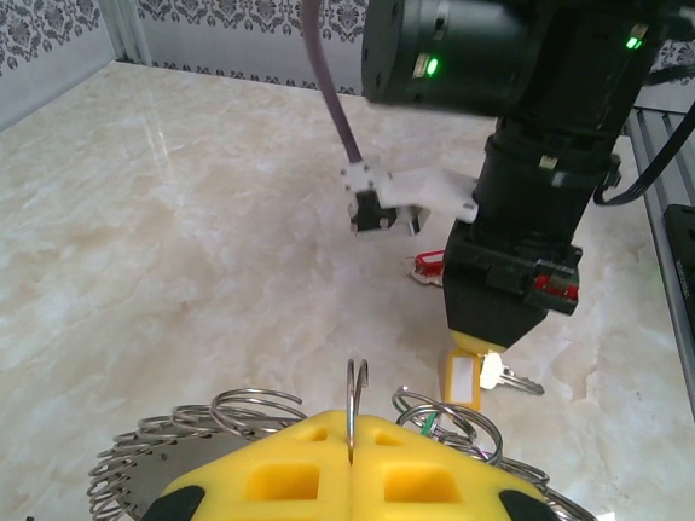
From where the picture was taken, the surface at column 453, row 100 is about 0.195 metres away.
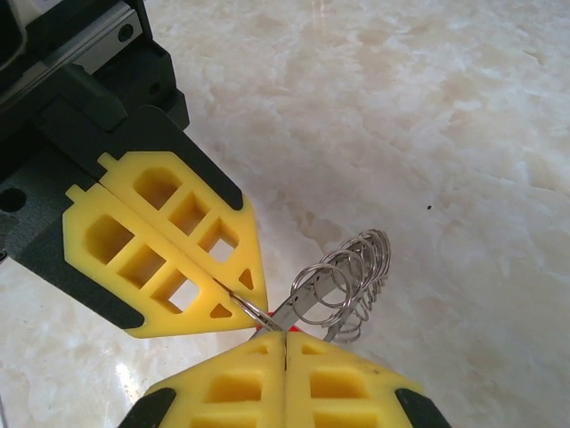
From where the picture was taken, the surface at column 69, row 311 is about 0.295 metres away.
